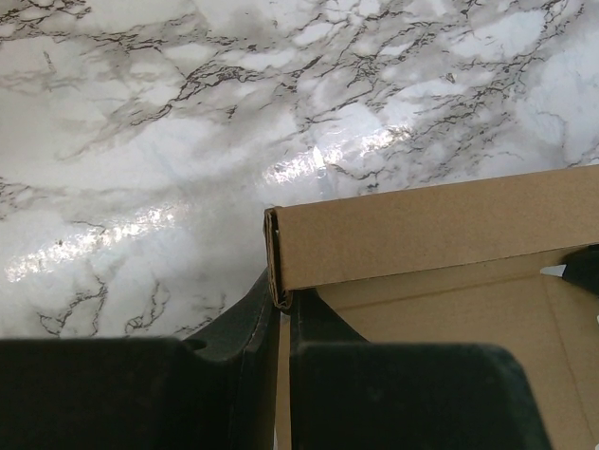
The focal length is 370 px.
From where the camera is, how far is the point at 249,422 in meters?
0.062

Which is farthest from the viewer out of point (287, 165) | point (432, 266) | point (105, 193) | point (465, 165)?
point (465, 165)

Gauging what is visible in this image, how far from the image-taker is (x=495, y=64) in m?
0.229

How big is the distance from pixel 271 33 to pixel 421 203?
143 millimetres

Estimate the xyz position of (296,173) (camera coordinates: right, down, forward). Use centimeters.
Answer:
(-0.2, -2.7, 19.7)

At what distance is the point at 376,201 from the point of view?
10.1 cm

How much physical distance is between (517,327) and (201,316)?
158 millimetres

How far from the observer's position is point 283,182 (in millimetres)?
195

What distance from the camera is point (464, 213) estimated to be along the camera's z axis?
0.328ft

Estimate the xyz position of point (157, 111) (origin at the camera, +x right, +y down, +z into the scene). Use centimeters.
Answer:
(-6.9, -5.5, 18.1)

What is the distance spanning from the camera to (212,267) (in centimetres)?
18.5

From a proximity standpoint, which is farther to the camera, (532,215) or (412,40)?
(412,40)

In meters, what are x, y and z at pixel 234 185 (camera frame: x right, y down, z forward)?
(-0.033, -0.020, 0.189)

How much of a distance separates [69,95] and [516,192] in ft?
0.618

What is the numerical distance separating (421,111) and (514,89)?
6.9cm

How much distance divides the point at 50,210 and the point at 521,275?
0.231m

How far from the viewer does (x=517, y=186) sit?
103 millimetres

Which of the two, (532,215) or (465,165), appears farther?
(465,165)

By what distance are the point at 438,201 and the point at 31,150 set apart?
0.175m

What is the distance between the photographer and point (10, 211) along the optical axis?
16.5 cm

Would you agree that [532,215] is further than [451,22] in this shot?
No

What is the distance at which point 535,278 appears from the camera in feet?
0.614

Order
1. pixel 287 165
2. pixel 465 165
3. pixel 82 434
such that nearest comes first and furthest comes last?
1. pixel 82 434
2. pixel 287 165
3. pixel 465 165
